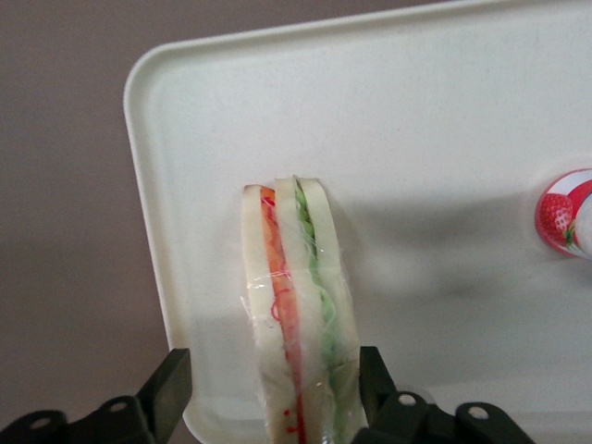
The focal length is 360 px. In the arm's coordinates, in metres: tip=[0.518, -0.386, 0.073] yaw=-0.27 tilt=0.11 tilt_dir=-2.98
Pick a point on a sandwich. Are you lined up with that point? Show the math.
Sandwich: pixel (296, 305)
Going straight down, the gripper lands at: (272, 342)
Offset right in the image ≈ 0.011 m
Offset up in the image ≈ 0.020 m
Image right, in the arm's axes = (cos(yaw), sin(yaw)) = (cos(-0.27), sin(-0.27)) = (0.964, -0.267)
Image up, in the arm's axes = (-sin(yaw), cos(yaw)) = (0.267, 0.964)
Move = offset right · image right + offset up · image up = 0.011 · (0.964, -0.267) + 0.020 · (0.267, 0.964) = (0.016, 0.016) m
Target = tip + move = (0.518, -0.386) + (0.016, 0.016) = (0.534, -0.370) m
Distance to move = √(0.016² + 0.016²) = 0.023 m
Lined up (within 0.02 m)? 0.023 ≥ 0.02, so no
